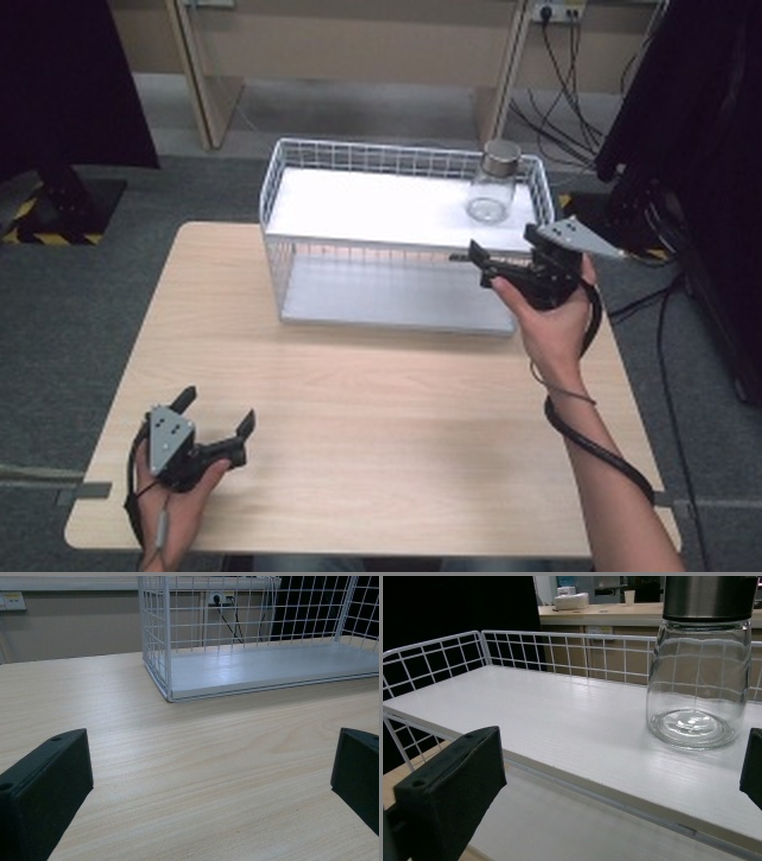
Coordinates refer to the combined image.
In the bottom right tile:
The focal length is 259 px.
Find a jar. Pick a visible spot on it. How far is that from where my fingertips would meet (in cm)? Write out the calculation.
Where the fingertips would meet: at (617, 734), depth ≈ 11.2 cm
Jar: at (699, 677), depth ≈ 14.8 cm
Ahead = object depth - fingertip depth = 14.8 - 11.2 = 3.6 cm
Right of the fingertips ≈ 5.1 cm
Down from the fingertips ≈ -3.0 cm
Distance = √(ahead² + right² + down²) = √(3.6² + 5.1² + (-3.0)²) = 6.9 cm
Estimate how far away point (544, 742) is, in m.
0.191
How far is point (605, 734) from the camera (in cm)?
19.5
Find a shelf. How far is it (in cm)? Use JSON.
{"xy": [542, 713], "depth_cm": 23.4}
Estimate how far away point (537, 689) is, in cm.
29.0
